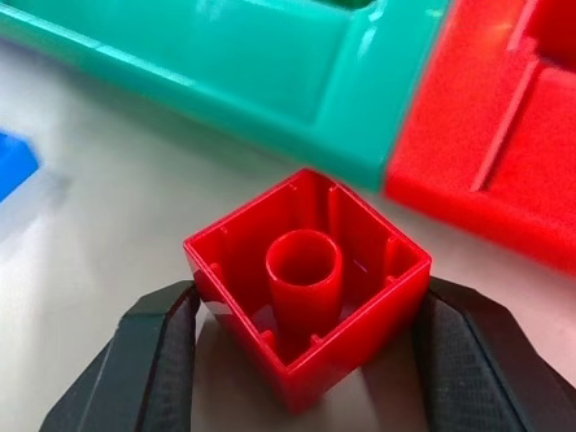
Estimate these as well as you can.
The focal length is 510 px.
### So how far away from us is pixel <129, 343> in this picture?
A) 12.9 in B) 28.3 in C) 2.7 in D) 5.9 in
C)

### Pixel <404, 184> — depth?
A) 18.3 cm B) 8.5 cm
B)

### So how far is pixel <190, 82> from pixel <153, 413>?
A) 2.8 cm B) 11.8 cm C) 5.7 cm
C)

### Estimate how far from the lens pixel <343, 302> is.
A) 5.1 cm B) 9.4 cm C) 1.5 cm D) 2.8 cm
B)

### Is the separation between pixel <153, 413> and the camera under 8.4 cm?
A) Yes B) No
A)

